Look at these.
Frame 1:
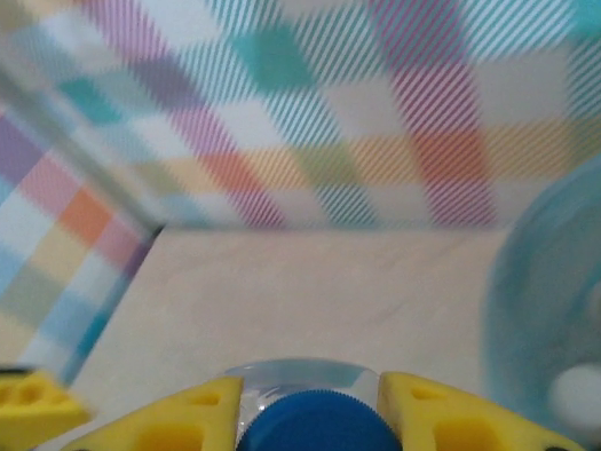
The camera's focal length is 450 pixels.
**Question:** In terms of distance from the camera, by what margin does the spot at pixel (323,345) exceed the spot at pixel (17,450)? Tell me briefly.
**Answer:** Just about 37.5 centimetres.

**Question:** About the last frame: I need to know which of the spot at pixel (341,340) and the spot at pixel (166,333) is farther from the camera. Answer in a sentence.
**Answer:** The spot at pixel (166,333) is the farther one.

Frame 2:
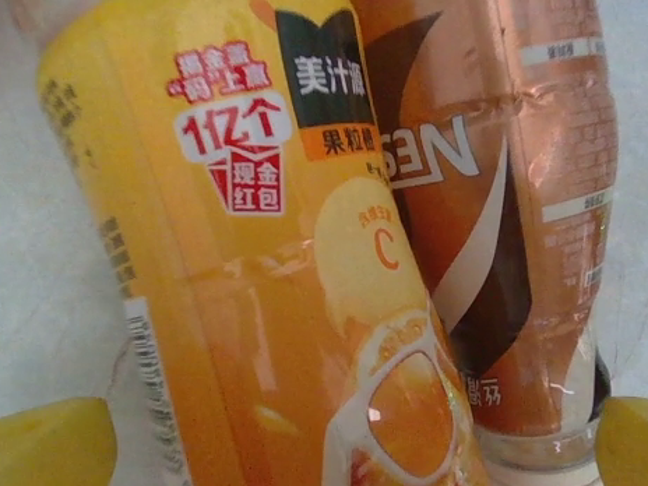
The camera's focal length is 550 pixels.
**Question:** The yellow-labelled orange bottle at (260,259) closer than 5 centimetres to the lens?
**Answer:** No

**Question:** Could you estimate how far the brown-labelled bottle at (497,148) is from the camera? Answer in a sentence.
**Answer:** The camera is 10.5 centimetres from the brown-labelled bottle at (497,148).

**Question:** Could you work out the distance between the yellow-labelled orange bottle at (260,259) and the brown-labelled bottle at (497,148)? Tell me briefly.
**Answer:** Straight line: 5.3 centimetres.

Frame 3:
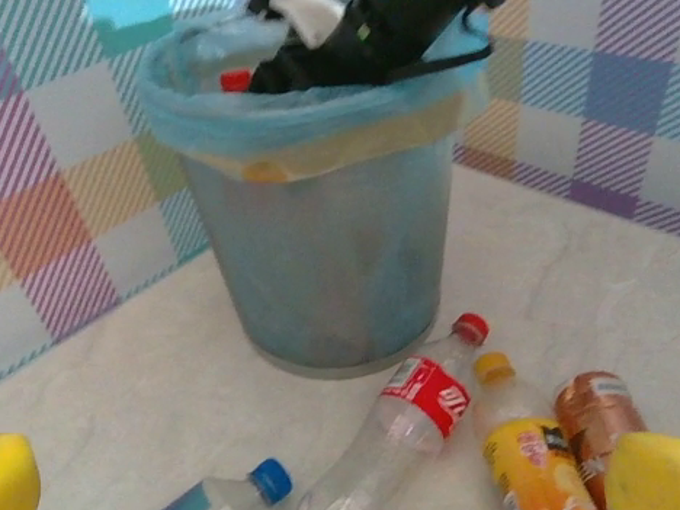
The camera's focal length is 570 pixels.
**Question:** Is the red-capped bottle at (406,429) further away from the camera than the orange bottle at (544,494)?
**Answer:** Yes

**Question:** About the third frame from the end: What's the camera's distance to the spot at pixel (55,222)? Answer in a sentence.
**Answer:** It's roughly 80.9 centimetres from the lens.

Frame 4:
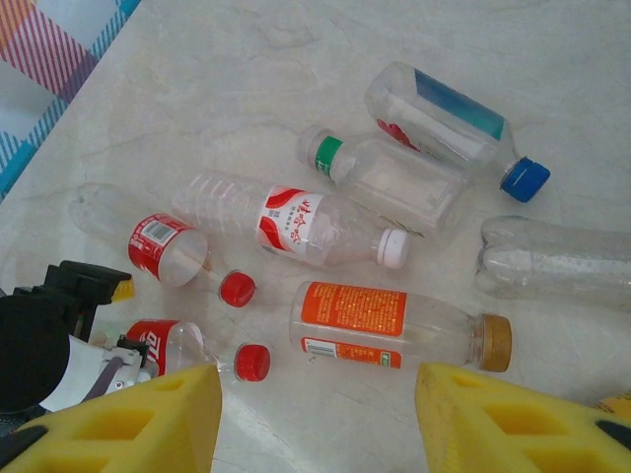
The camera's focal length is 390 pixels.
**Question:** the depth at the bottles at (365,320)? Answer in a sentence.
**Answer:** It's roughly 28.0 centimetres from the lens.

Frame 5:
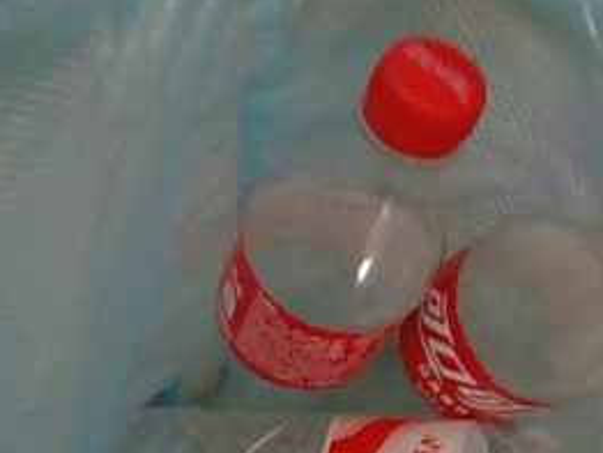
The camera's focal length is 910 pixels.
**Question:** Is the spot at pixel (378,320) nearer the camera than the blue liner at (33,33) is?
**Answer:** No

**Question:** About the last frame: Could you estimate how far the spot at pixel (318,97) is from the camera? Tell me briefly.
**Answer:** Somewhere near 25.4 centimetres.

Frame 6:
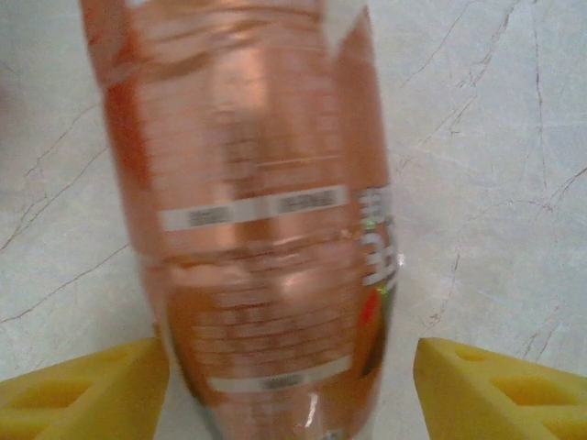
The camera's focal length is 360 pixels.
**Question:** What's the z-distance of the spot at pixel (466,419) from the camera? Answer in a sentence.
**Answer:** The depth is 6.9 centimetres.

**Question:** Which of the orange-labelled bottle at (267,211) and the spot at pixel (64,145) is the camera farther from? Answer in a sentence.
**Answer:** The spot at pixel (64,145) is further away.

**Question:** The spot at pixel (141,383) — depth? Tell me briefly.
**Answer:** Roughly 7.7 centimetres from the viewpoint.

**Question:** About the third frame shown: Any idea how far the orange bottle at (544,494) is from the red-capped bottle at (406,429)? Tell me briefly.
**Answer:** Roughly 10.4 centimetres in a straight line.

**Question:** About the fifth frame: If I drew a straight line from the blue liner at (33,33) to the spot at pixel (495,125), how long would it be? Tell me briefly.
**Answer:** Roughly 13.3 centimetres.

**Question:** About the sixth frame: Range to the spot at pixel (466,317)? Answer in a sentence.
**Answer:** The camera is 12.8 centimetres from the spot at pixel (466,317).

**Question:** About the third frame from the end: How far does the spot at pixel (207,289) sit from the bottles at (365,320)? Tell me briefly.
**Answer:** Around 18.9 centimetres.

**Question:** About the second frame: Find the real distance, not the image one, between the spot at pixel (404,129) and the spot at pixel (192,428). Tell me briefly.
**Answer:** approx 6.9 centimetres

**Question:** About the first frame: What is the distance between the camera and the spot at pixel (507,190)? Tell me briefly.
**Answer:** About 57.6 centimetres from the camera.

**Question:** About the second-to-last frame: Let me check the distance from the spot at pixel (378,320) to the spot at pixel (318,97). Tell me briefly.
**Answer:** Straight line: 7.5 centimetres.

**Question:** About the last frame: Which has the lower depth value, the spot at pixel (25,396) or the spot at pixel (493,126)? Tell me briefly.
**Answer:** Looks like the spot at pixel (25,396).

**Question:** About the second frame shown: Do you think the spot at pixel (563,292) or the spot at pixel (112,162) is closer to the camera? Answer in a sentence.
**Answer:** The spot at pixel (112,162) sits closer.

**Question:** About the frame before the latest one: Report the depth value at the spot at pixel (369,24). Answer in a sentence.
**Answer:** It's roughly 23.8 centimetres from the lens.

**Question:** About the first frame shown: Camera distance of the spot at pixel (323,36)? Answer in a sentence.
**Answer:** I'd say 48.7 centimetres.

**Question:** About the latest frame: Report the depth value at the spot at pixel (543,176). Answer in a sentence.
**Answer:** The depth is 13.9 centimetres.

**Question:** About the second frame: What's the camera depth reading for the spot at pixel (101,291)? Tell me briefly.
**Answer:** Roughly 13.3 centimetres from the viewpoint.

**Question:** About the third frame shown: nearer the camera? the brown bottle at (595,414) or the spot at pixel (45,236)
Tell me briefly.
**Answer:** the brown bottle at (595,414)

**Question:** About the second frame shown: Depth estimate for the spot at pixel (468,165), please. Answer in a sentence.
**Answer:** It's 10.7 centimetres away.

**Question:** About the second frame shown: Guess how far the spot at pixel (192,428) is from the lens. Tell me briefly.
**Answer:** Depth: 8.7 centimetres.

